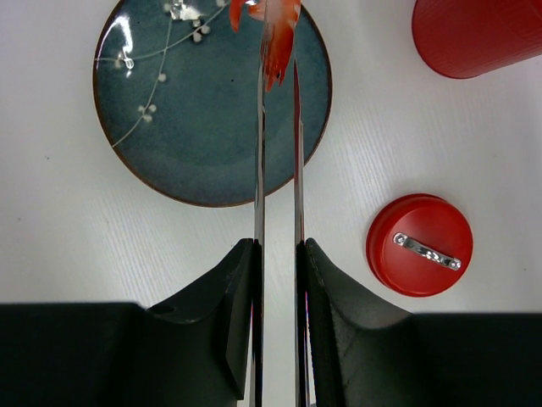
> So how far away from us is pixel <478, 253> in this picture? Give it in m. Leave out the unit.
0.360
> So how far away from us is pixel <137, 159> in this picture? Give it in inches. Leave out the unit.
12.0
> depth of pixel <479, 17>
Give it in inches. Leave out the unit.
9.2
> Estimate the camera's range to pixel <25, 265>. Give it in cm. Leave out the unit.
33.5
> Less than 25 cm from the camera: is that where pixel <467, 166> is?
no
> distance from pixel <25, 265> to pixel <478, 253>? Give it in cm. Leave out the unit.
47.9
